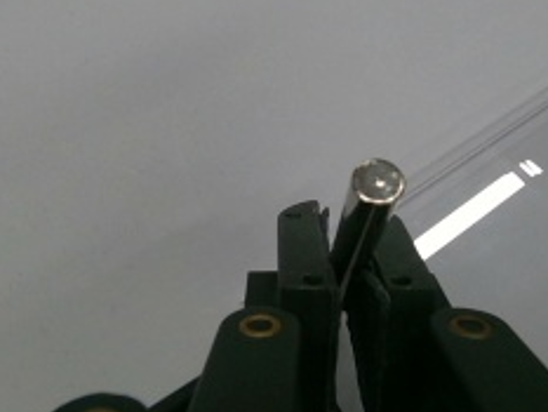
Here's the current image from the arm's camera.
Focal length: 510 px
<question>From where this photo was taken, how far away is the spot at <304, 97>? Don't use digits.</question>
<answer>seven inches</answer>
<question>Please identify which of the spot at <31, 344> and the spot at <116, 111> is nearest the camera.</question>
<answer>the spot at <31, 344></answer>
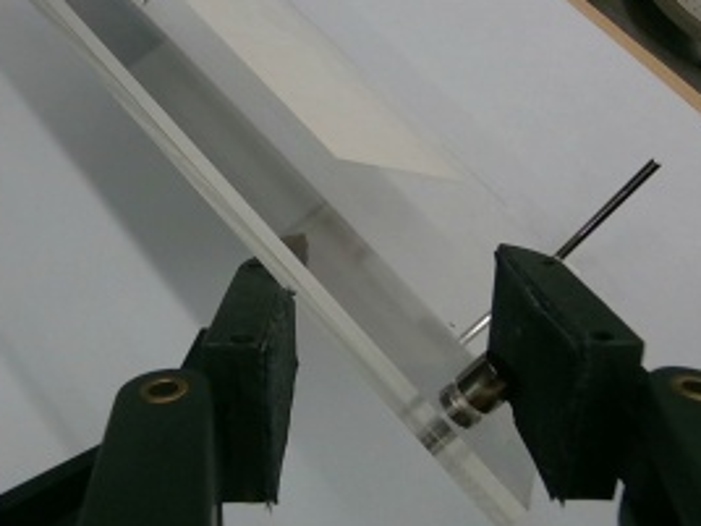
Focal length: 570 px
<question>From where this photo was taken, how far away is the spot at <398, 163>? Don't use digits.</question>
<answer>twelve inches</answer>
<question>Please identify which of the spot at <45, 153> and the metal bolt at <466, 396> is nearest the camera.</question>
<answer>the metal bolt at <466, 396></answer>
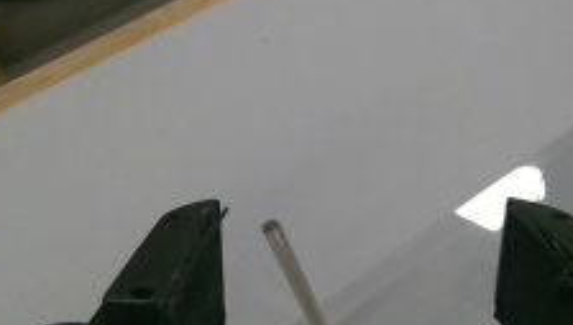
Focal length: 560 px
<question>From where this photo was taken, how far away is the spot at <379, 223>? Don't use digits.</question>
<answer>ten inches</answer>
<question>Please identify which of the spot at <564, 234> and the spot at <469, 131> is nearest the camera.</question>
<answer>the spot at <564, 234></answer>
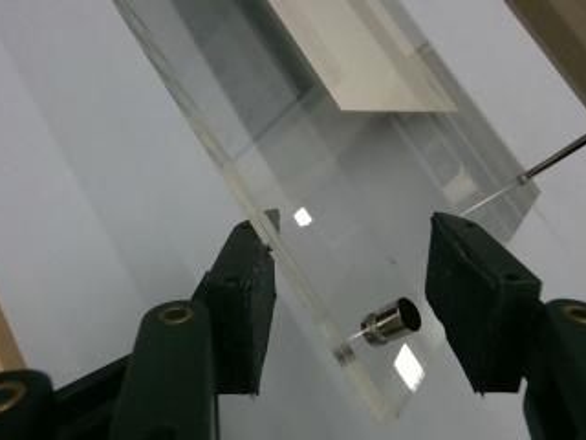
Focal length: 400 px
<question>From where this photo was taken, how far away is the spot at <152, 297>? Don't use digits.</question>
<answer>five inches</answer>
<question>Please identify which of the spot at <176, 343> and the spot at <466, 200> is nearest the camera.</question>
<answer>the spot at <176, 343></answer>
